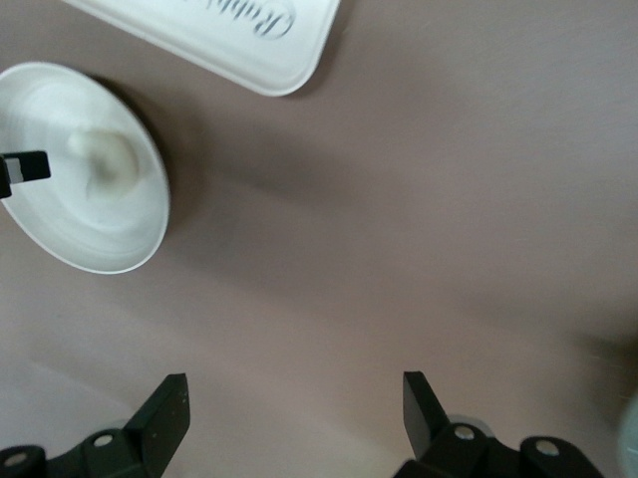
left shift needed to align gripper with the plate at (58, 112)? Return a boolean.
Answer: true
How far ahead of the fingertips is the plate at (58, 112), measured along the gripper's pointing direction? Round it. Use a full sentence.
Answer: Counting only the direction the gripper points, the plate at (58, 112) is ahead of the jaw tips by 21 centimetres.
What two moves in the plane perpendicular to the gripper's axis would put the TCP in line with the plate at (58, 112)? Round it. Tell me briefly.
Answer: It's 23 centimetres left and 16 centimetres up.
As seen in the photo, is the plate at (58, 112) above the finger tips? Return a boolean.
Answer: True.
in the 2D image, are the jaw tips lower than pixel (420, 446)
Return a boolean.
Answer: False.
